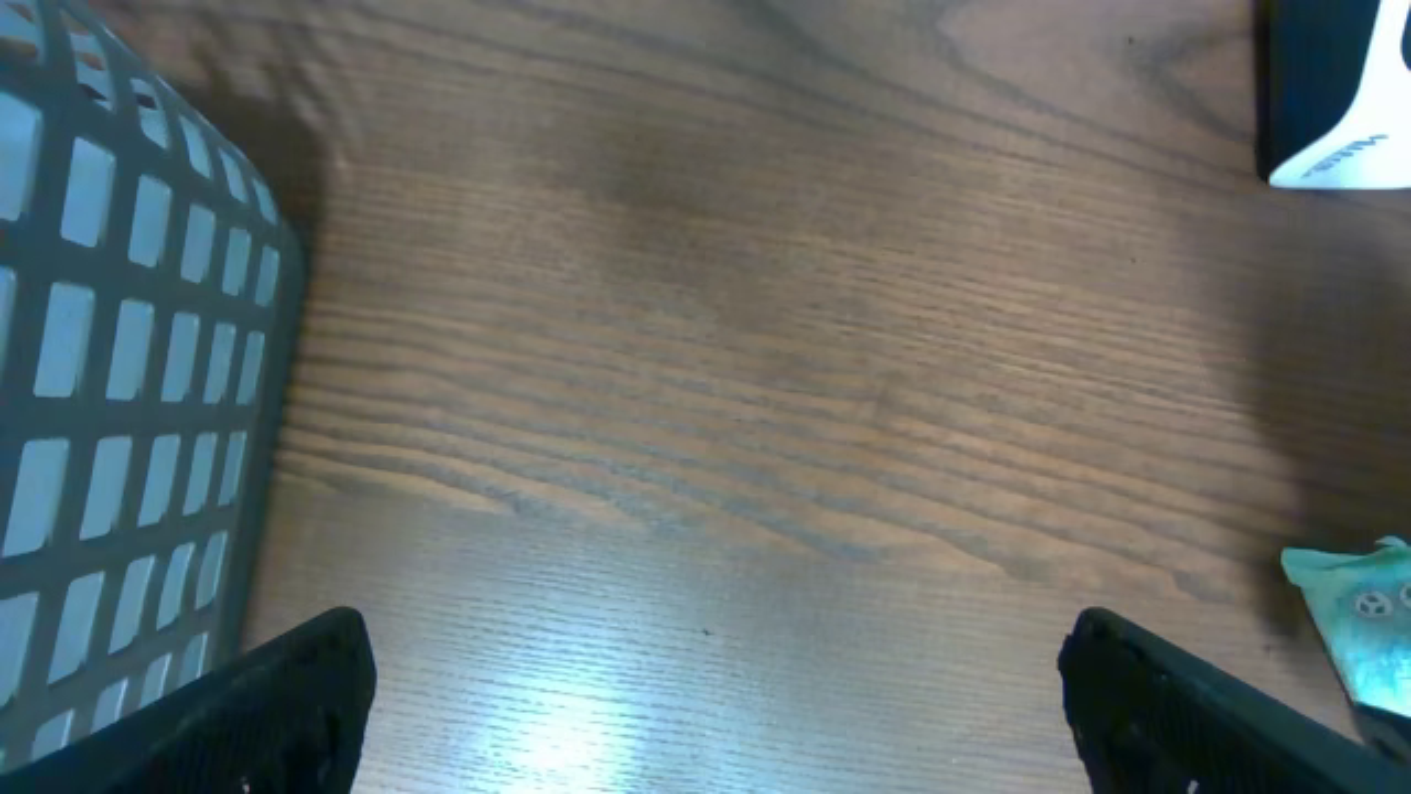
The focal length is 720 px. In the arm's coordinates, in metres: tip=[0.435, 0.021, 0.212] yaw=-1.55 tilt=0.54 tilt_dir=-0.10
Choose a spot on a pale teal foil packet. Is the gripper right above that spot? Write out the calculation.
Pale teal foil packet: at (1354, 585)
Where the gripper would land: (668, 516)
Gap right in the picture ≈ 0.289 m
Gap up in the picture ≈ -0.023 m
Picture right, in the arm's axes = (cos(yaw), sin(yaw)) = (cos(-1.55), sin(-1.55)) = (0.021, -1.000)
Picture up, in the arm's axes = (-sin(yaw), cos(yaw)) = (1.000, 0.021)
Move = gap right × picture right + gap up × picture up = 0.289 × (0.021, -1.000) + (-0.023) × (1.000, 0.021) = (-0.017, -0.289) m
Target = tip + move = (0.435, 0.021) + (-0.017, -0.289) = (0.418, -0.268) m
Length of the move = √((-0.017)² + (-0.289)²) = 0.289 m
Lined up (within 0.02 m)? 0.289 ≥ 0.02, so no
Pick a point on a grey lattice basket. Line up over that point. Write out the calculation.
Grey lattice basket: at (148, 252)
Where the gripper would land: (668, 516)
Gap right in the picture ≈ -0.142 m
Gap up in the picture ≈ 0.078 m
Picture right, in the arm's axes = (cos(yaw), sin(yaw)) = (cos(-1.55), sin(-1.55)) = (0.021, -1.000)
Picture up, in the arm's axes = (-sin(yaw), cos(yaw)) = (1.000, 0.021)
Move = gap right × picture right + gap up × picture up = -0.142 × (0.021, -1.000) + 0.078 × (1.000, 0.021) = (0.075, 0.144) m
Target = tip + move = (0.435, 0.021) + (0.075, 0.144) = (0.510, 0.165) m
Length of the move = √(0.075² + 0.144²) = 0.162 m
Lined up to begin with (within 0.02 m)? 0.162 ≥ 0.02, so no
